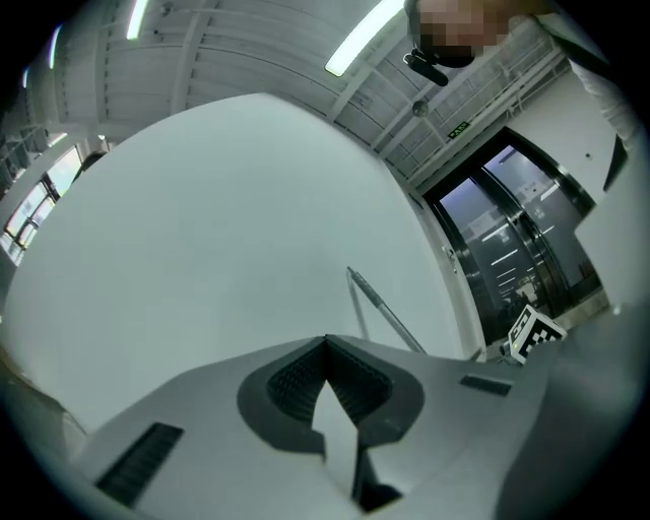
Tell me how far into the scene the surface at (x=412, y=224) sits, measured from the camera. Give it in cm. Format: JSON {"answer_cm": 91.3}
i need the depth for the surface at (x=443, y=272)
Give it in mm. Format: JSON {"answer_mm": 1051}
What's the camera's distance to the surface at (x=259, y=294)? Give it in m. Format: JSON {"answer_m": 0.250}
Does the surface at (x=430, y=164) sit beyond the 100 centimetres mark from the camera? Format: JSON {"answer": true}
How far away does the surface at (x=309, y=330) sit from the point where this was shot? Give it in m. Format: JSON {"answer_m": 0.266}
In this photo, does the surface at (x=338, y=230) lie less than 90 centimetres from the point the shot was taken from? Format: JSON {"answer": true}
